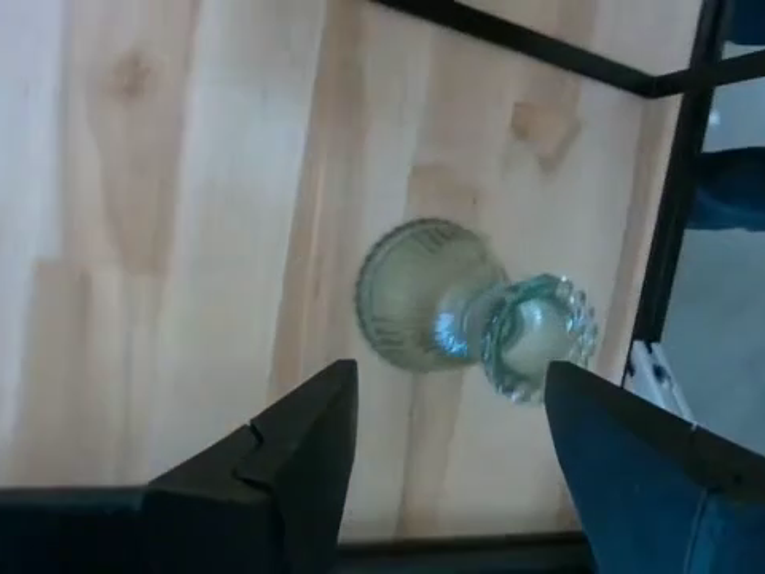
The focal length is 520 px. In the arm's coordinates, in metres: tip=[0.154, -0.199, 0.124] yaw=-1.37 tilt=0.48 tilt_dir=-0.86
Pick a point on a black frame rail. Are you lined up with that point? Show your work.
Black frame rail: pixel (676, 208)
Spot straight below the gripper: (314, 305)
Offset right in the image ~ 0.191 m
Offset up in the image ~ 0.043 m
Image right, in the arm's axes = (cos(yaw), sin(yaw)) = (cos(-1.37), sin(-1.37)) = (0.199, -0.980)
Image up, in the arm's axes = (-sin(yaw), cos(yaw)) = (0.980, 0.199)
Move = offset right * image right + offset up * image up = 0.191 * (0.199, -0.980) + 0.043 * (0.980, 0.199) = (0.080, -0.179) m
New position = tip + move = (0.154, -0.199) + (0.080, -0.179) = (0.234, -0.378) m
Distance to move = sqrt(0.080**2 + (-0.179)**2) = 0.196 m
Lined up (within 0.02 m)? 0.196 >= 0.02, so no
